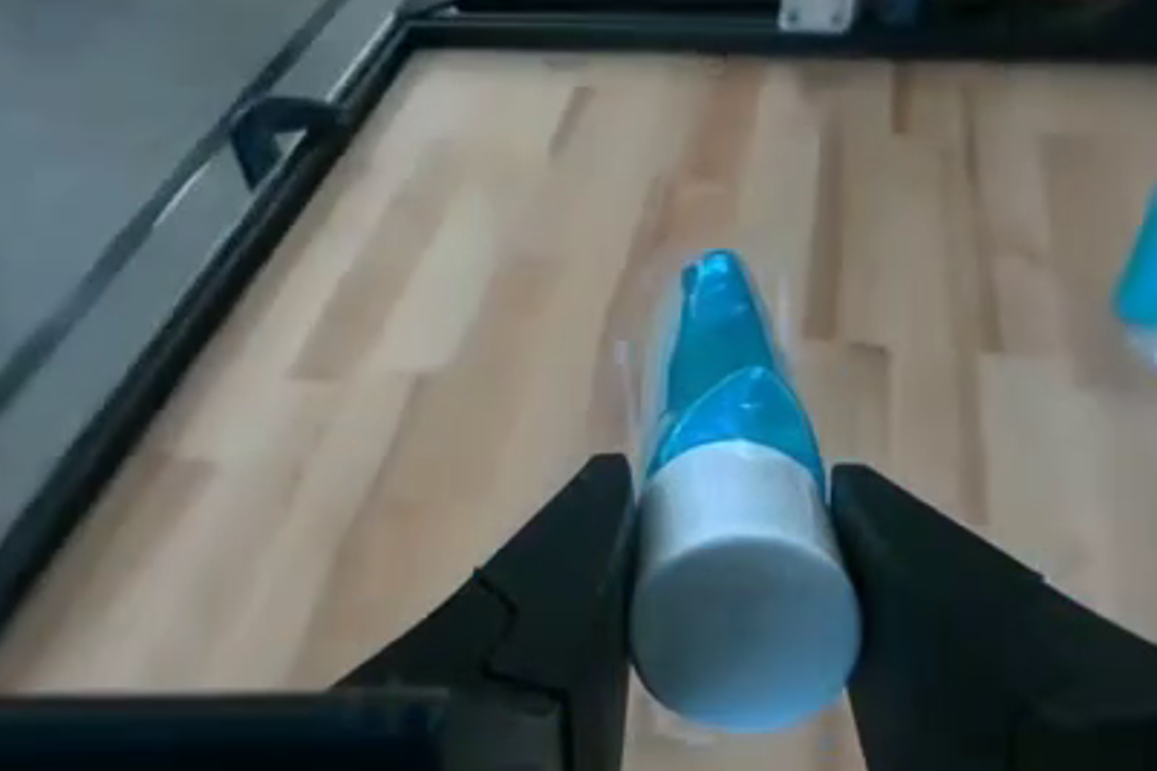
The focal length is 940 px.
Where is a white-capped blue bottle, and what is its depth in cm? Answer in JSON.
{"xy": [745, 604], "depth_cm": 8.6}
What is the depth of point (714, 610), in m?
0.09
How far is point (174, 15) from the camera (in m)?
2.70
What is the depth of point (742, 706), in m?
0.09
